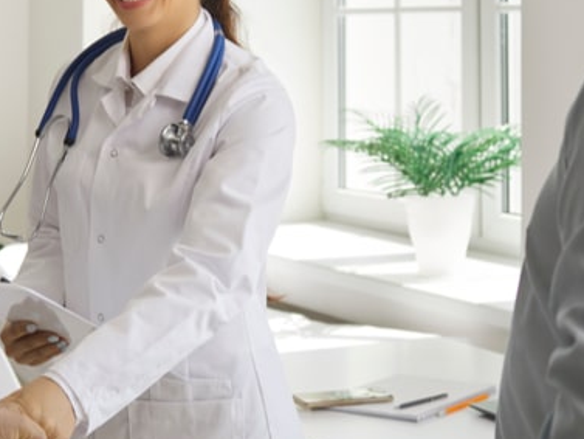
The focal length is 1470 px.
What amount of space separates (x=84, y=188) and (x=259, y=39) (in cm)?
241

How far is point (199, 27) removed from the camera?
2.18 m

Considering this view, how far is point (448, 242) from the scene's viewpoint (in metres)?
3.70

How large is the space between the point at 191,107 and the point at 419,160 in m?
1.69

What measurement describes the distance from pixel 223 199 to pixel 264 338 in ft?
0.80

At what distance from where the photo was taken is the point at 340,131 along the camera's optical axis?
4.58 m

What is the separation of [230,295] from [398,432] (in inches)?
24.6

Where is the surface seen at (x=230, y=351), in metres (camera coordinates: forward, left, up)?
(2.05, 0.09, -0.18)

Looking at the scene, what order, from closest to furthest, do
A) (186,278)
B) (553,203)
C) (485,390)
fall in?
(553,203) < (186,278) < (485,390)

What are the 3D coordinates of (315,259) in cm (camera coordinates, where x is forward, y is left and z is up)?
(402, -6, -11)

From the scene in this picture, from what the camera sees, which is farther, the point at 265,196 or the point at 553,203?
the point at 265,196

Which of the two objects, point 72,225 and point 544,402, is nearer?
point 544,402

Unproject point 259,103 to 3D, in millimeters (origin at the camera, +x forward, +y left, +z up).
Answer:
(2068, 46, 164)

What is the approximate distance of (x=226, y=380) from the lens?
2.04 meters

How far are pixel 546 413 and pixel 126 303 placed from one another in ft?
3.00

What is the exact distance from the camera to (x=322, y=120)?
15.2 feet

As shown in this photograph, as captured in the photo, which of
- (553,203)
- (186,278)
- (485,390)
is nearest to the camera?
(553,203)

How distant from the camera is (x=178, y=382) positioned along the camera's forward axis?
2040 mm

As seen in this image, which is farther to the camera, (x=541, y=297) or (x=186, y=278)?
(x=186, y=278)

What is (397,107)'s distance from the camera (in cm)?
431

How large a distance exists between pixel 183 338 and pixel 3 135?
3.33 m

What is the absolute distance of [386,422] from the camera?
2553mm

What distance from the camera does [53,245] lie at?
2.33 metres
